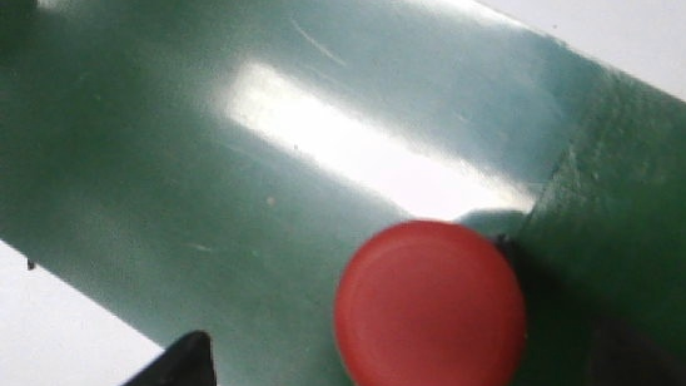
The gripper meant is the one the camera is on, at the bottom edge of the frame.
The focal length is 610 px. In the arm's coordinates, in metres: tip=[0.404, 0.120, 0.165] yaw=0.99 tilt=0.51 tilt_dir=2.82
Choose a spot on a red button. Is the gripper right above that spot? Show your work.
Red button: at (430, 312)
Spot straight below the gripper: (420, 365)
Offset right in the picture ≈ 0.002 m
Offset up in the picture ≈ 0.011 m
Picture right, in the arm's axes = (cos(yaw), sin(yaw)) = (cos(0.99), sin(0.99)) = (0.549, 0.836)
Picture up, in the arm's axes = (-sin(yaw), cos(yaw)) = (-0.836, 0.549)
Move = offset right × picture right + offset up × picture up = 0.002 × (0.549, 0.836) + 0.011 × (-0.836, 0.549) = (-0.008, 0.008) m
Target = tip + move = (0.404, 0.120) + (-0.008, 0.008) = (0.396, 0.128) m
Distance to move = √((-0.008)² + 0.008²) = 0.011 m
Lined up (within 0.02 m)? 0.011 < 0.02, so yes
